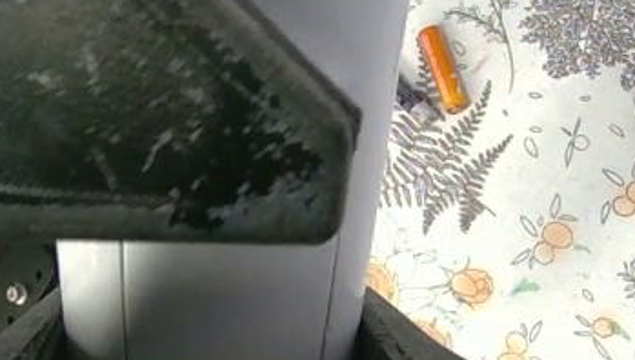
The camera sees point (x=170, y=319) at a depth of 4.0 inches.
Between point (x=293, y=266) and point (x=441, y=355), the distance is 0.9 inches.
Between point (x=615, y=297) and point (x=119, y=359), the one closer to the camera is point (x=119, y=359).
